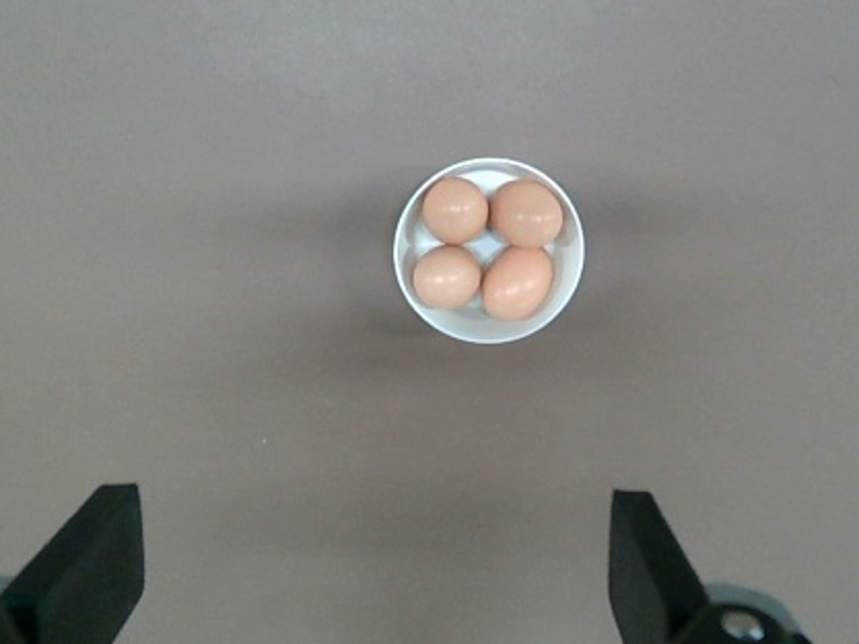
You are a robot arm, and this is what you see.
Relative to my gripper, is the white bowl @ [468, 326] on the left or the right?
Right.
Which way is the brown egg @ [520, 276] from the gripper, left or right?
Right.
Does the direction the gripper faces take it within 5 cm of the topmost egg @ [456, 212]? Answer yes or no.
Yes.
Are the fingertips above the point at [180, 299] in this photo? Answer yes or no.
No.
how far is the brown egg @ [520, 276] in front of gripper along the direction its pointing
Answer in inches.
Approx. 13.3 in.
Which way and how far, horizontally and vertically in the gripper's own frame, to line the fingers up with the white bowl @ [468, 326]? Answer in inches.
Right 1.4 in / down 2.0 in.
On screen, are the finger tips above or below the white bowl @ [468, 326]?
Below.
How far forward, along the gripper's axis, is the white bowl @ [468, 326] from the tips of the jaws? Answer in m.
Approx. 0.351 m.
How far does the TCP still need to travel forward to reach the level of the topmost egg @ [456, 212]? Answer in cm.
Approx. 33.2 cm.
